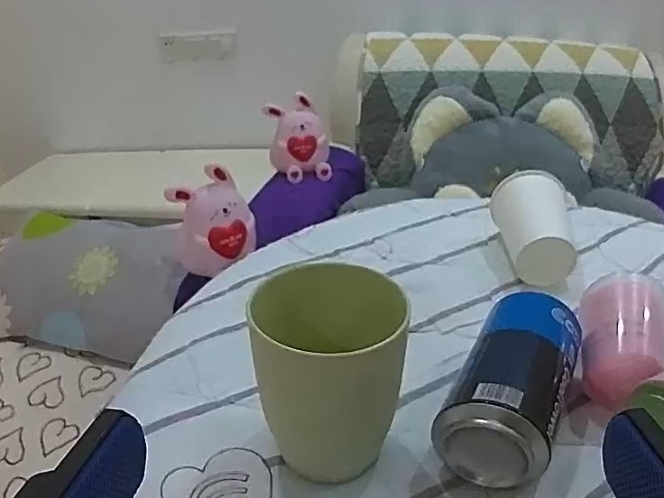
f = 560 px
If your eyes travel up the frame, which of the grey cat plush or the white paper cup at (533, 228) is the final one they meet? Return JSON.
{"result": "the grey cat plush"}

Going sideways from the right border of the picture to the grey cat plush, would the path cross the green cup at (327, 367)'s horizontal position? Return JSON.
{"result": "no"}

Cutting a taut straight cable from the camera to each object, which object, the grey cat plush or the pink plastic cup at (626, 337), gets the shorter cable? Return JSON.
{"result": "the pink plastic cup"}

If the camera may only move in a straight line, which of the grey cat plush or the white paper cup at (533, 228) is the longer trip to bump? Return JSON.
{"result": "the grey cat plush"}

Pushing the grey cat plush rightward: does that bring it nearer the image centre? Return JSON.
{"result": "no"}

